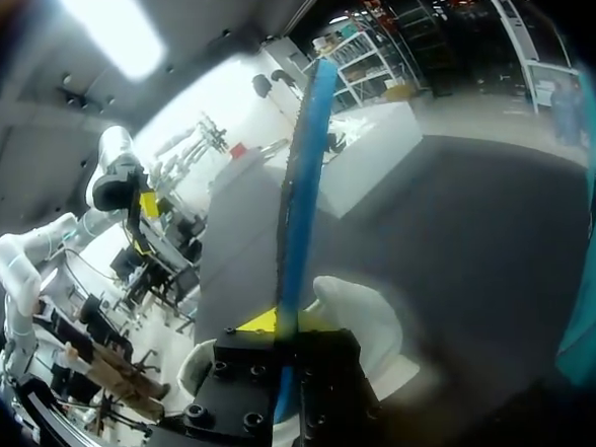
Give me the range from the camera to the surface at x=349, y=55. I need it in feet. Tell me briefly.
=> Looks like 8.8 feet.
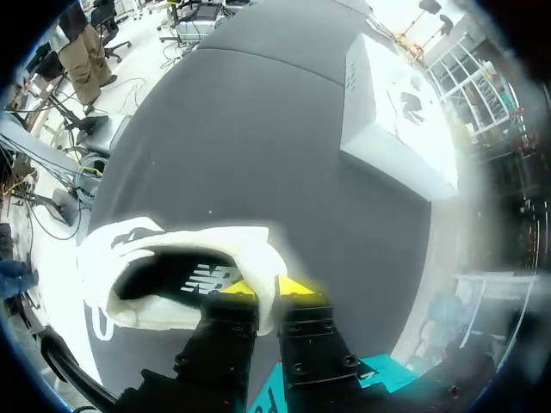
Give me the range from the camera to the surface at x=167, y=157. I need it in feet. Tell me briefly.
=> Looks like 0.8 feet.
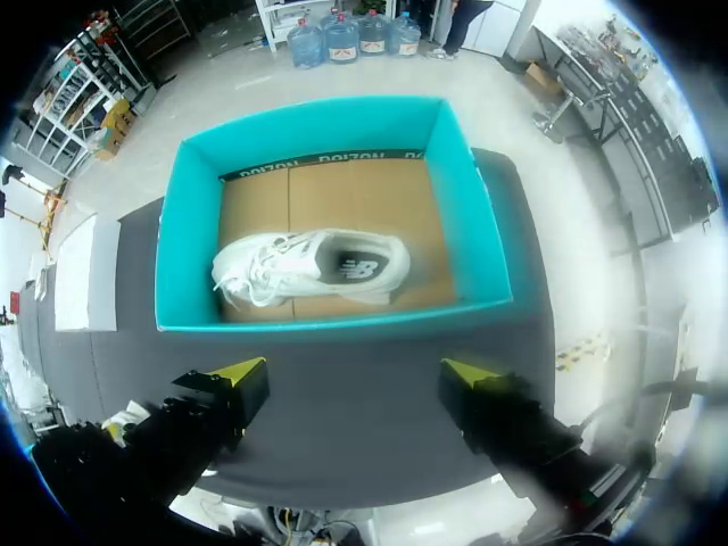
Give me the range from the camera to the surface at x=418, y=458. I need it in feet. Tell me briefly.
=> Looks like 1.1 feet.
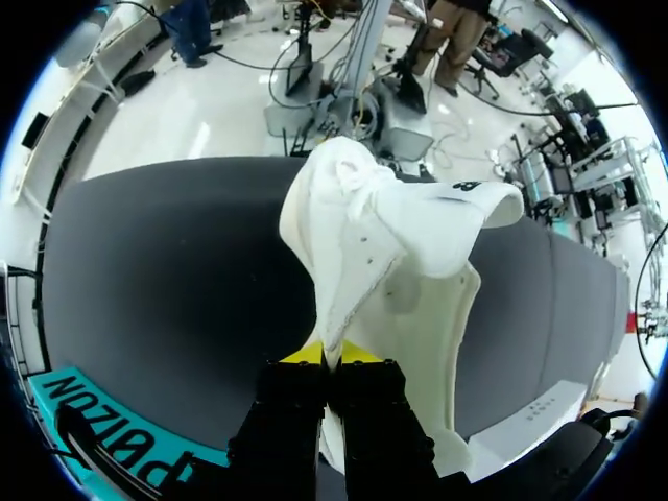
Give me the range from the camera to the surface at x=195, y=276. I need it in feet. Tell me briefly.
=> Looks like 0.7 feet.
